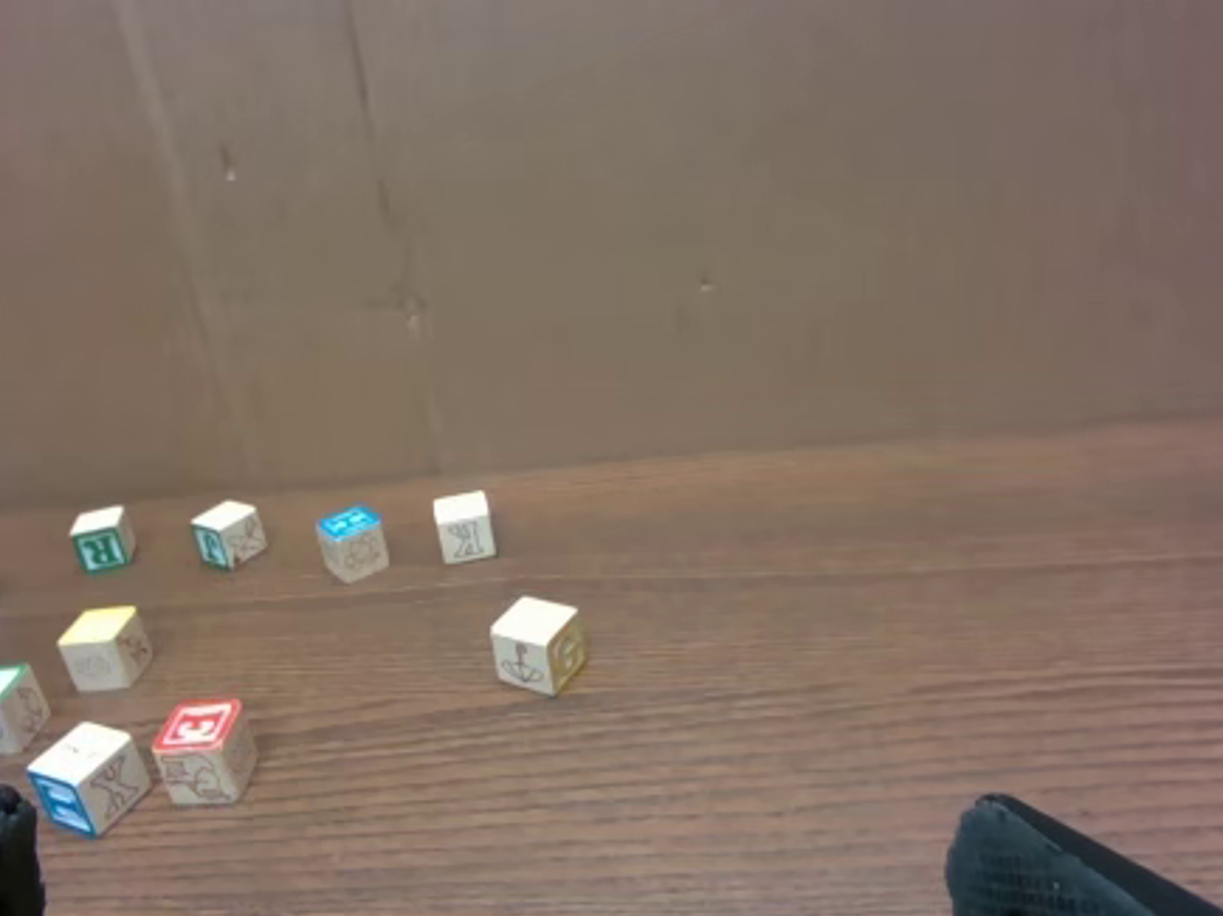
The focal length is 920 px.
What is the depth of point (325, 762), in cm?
38.9
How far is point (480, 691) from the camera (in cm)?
41.9
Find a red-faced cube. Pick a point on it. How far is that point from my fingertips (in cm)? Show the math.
Where the fingertips would meet: at (514, 839), depth ≈ 9.5 cm
Red-faced cube: at (207, 742), depth ≈ 36.6 cm
Ahead = object depth − fingertip depth = 36.6 − 9.5 = 27.1 cm
Right of the fingertips ≈ -12.4 cm
Down from the fingertips ≈ 6.1 cm
Total distance = √(ahead² + right² + down²) = √(27.1² + (-12.4)² + 6.1²) = 30.4 cm
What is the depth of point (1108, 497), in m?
0.492
